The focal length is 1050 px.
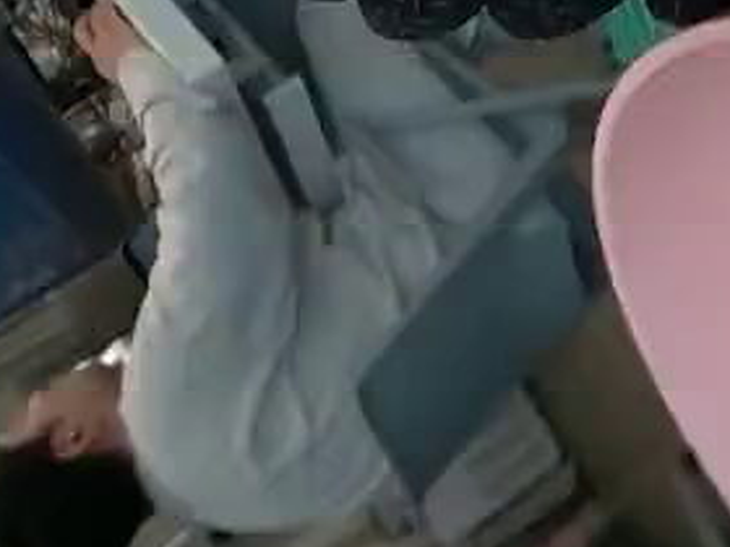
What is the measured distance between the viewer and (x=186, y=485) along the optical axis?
1184 mm

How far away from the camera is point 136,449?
3.882 feet

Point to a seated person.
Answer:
[243,324]

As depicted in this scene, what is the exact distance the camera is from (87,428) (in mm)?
1238

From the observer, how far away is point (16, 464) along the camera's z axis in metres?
1.24

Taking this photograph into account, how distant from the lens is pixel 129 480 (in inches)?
48.74
